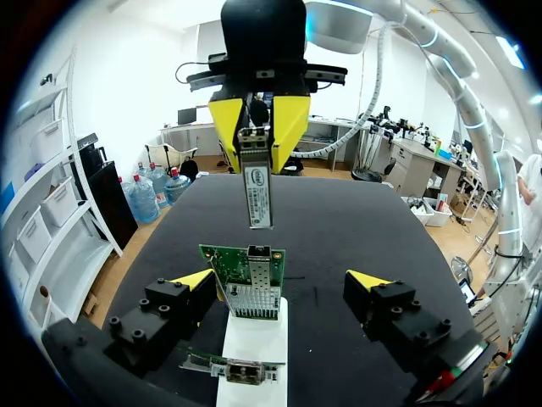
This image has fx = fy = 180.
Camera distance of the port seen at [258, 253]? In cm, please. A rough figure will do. About 12 centimetres
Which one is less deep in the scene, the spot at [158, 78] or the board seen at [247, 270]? The board seen at [247, 270]
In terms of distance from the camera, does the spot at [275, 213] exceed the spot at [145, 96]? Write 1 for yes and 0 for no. 0
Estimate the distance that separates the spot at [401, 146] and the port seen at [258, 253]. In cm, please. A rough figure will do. About 199 centimetres
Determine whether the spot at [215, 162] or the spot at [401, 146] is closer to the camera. The spot at [401, 146]
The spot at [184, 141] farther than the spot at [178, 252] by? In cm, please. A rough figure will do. About 240 centimetres
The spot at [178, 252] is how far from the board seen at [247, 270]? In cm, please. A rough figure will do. About 24 centimetres
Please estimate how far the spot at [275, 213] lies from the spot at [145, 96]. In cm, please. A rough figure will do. About 250 centimetres
